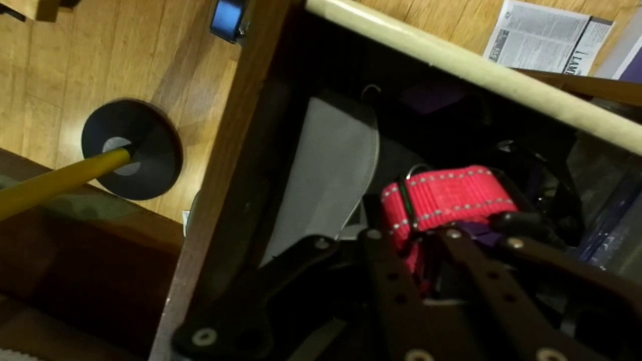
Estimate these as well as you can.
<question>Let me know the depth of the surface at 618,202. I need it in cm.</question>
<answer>It's 30.8 cm away.</answer>
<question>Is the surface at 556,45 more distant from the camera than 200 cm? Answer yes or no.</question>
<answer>no</answer>
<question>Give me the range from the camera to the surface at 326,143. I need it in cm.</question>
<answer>I'd say 27.5 cm.</answer>
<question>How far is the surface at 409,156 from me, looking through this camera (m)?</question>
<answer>Maybe 0.287 m.</answer>
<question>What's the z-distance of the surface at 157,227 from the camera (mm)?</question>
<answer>Approximately 1356 mm.</answer>
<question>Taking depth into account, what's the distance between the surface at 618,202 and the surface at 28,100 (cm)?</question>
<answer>163.6 cm or so.</answer>
